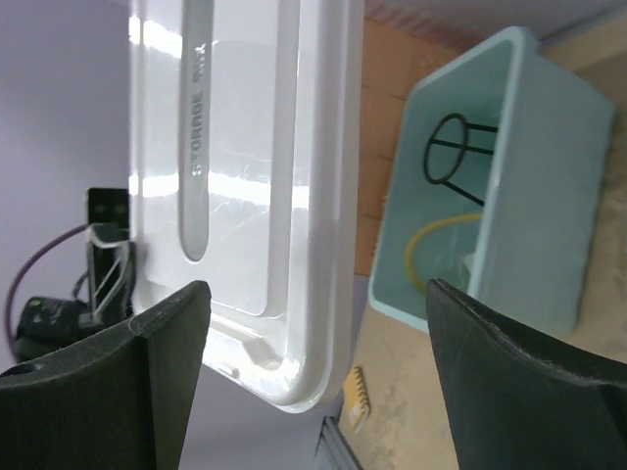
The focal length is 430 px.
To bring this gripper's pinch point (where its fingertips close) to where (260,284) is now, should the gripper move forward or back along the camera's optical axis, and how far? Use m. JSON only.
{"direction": "forward", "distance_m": 0.048}

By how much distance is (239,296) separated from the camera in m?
0.213

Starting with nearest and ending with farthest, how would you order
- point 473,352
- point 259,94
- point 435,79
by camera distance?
point 473,352, point 259,94, point 435,79

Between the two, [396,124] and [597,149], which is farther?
[396,124]

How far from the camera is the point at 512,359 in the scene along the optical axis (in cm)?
8.1

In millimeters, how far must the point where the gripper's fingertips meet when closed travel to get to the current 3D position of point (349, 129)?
62

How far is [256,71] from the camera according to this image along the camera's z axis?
0.199m

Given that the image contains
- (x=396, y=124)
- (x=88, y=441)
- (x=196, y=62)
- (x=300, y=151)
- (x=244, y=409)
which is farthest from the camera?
(x=244, y=409)

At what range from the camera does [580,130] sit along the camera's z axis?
0.392 m

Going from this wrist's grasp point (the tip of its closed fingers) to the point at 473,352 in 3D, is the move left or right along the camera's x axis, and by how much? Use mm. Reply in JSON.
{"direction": "right", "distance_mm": 37}

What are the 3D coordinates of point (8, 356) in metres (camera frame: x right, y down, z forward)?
(-0.568, 0.227, 0.791)

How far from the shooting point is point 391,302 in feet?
1.691

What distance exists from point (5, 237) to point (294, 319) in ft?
2.674

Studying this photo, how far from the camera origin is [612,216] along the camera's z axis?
1.307 ft

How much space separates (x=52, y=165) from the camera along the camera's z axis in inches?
30.82

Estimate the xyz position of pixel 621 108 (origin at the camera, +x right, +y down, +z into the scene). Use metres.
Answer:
(0.305, -0.125, 0.412)

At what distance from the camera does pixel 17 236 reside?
0.778 m

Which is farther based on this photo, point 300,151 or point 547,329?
point 547,329

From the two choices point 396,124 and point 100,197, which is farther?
point 396,124

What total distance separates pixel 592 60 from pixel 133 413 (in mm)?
555

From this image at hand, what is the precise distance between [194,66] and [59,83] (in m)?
0.667

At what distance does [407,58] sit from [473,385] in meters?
0.527

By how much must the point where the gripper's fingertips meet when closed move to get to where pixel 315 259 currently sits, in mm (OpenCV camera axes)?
(-1, -8, 17)

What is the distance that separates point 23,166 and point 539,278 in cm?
84.3

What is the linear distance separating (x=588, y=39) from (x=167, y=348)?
1.832 feet

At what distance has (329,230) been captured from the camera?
0.166 m

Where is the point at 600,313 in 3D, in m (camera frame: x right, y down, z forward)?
(0.270, 0.074, 0.390)
